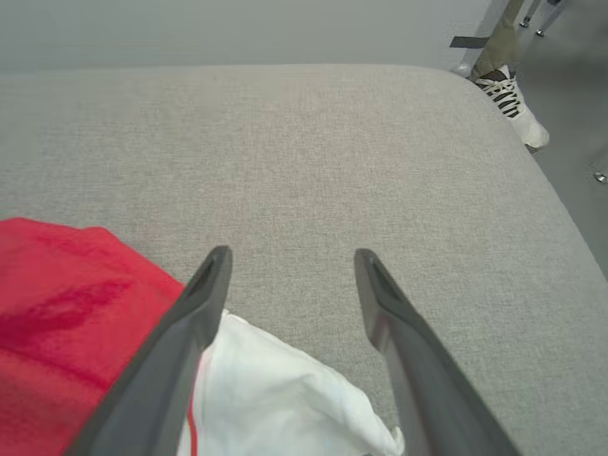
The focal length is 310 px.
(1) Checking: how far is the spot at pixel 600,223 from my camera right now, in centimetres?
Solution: 82.6 centimetres
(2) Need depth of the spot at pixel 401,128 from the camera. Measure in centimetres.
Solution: 31.1 centimetres
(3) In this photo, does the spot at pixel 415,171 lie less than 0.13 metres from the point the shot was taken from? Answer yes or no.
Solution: no
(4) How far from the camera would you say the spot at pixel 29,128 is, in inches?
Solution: 10.3 inches
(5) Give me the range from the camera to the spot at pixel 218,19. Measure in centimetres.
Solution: 49.4 centimetres
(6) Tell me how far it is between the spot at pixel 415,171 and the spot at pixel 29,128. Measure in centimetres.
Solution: 35.7 centimetres
